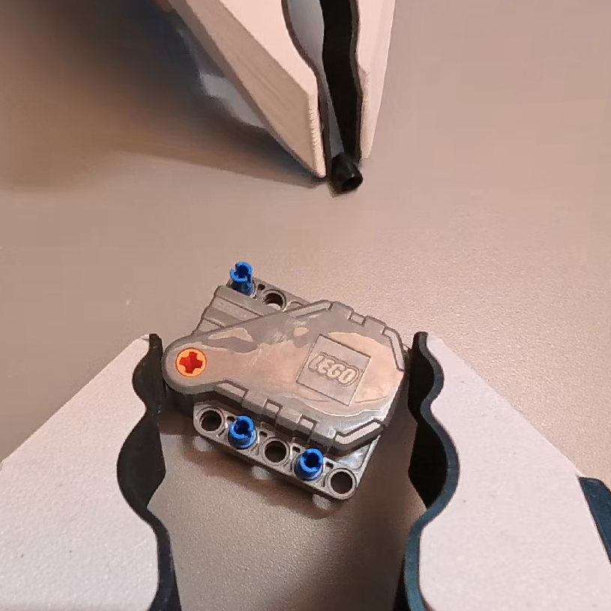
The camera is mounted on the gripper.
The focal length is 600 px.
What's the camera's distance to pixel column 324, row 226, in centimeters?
Roughly 17.2 centimeters
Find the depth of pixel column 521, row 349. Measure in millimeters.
Roughly 160 millimeters
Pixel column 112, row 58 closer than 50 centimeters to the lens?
Yes
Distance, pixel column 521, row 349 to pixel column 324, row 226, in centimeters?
Roughly 6.2 centimeters
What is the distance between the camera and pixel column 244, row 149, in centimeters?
Roughly 18.1 centimeters
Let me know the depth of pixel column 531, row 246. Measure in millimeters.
Roughly 173 millimeters
